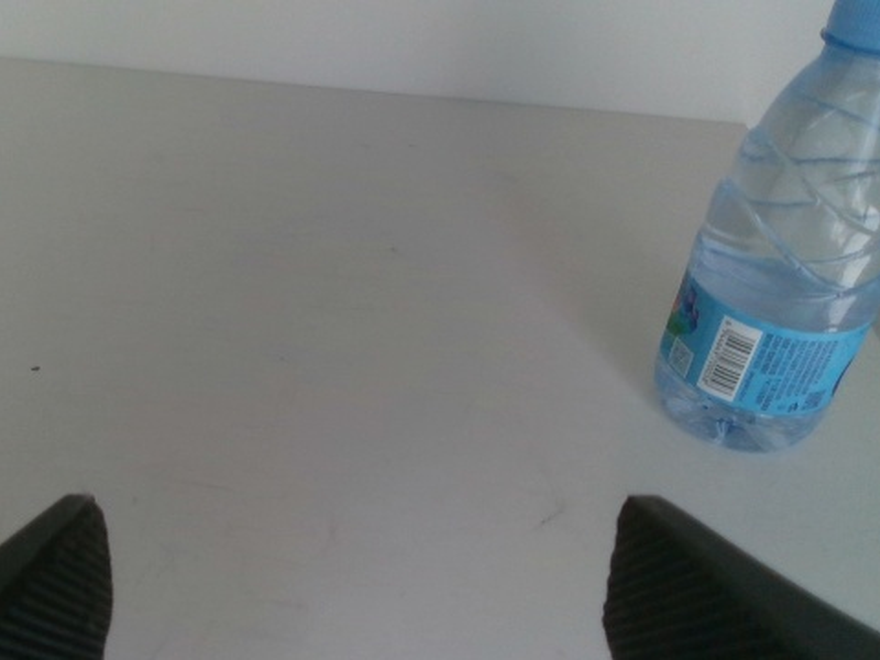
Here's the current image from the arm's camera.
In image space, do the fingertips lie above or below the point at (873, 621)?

In the image, the fingertips are above the point at (873, 621).

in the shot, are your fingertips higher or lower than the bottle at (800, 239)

In the shot, the fingertips appear lower than the bottle at (800, 239).

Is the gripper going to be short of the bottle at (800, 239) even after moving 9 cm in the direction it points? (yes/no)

Yes

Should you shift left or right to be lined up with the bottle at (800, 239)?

Confirmed: right.

